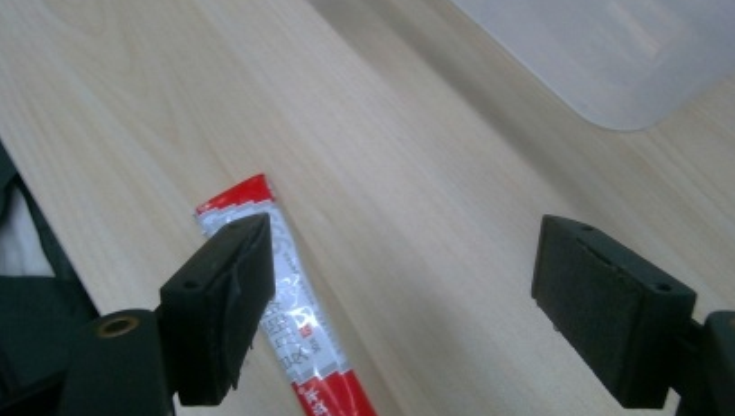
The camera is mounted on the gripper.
Is the sachet at pixel x=292, y=323 or the surface at x=517, y=238 the nearer one? Format: JSON -> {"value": "sachet at pixel x=292, y=323"}
What's the distance to the surface at x=125, y=175 from the camera position in inches? Format: JSON -> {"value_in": 6.7}
From this vantage point, how far off is the surface at x=294, y=31 in inches? Format: JSON -> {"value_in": 7.7}
Please report the distance between the lens and the surface at x=280, y=208. Use inches. Format: JSON -> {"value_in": 6.4}
How far is the surface at x=517, y=238 to the sachet at pixel x=292, y=323 in inches? Format: JSON -> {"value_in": 3.8}
